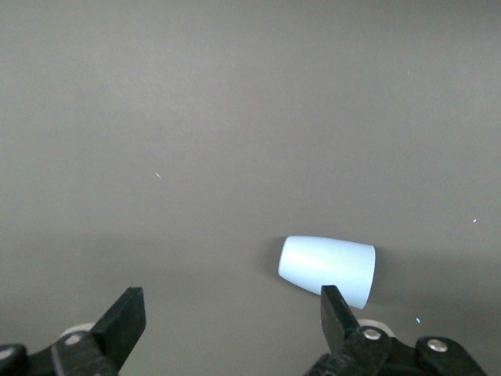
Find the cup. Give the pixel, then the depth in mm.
(329, 269), 349 millimetres

